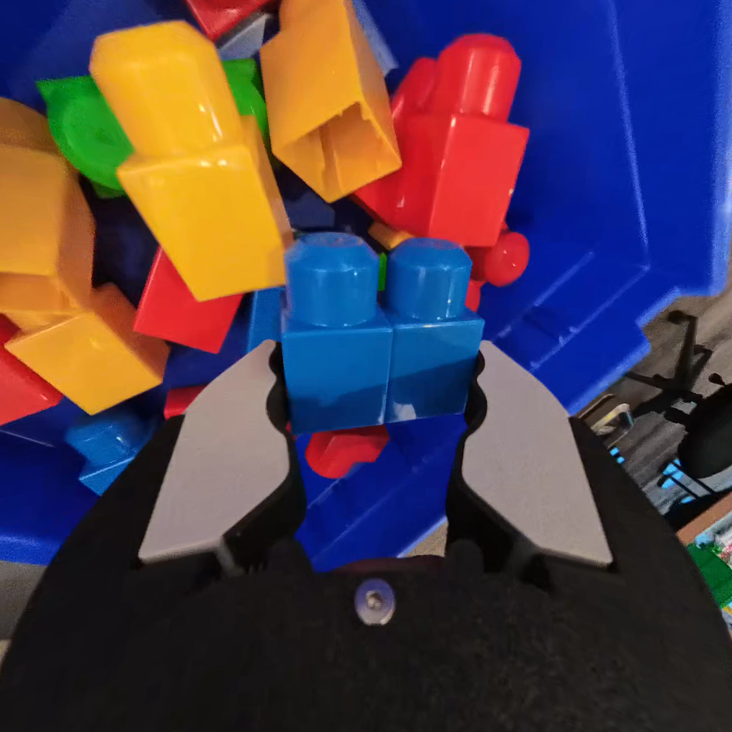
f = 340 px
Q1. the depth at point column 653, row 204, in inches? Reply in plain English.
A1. That's 5 in.

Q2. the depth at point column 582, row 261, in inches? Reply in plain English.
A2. That's 6 in.

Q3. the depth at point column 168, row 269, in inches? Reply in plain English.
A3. That's 5 in.

